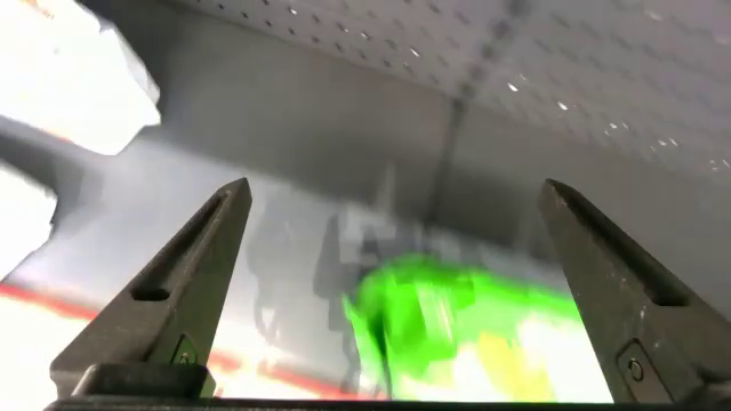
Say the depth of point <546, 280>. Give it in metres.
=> Roughly 0.328 m from the viewpoint.
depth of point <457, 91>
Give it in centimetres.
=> Roughly 36.5 cm from the viewpoint.
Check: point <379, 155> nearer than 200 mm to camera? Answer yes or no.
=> No
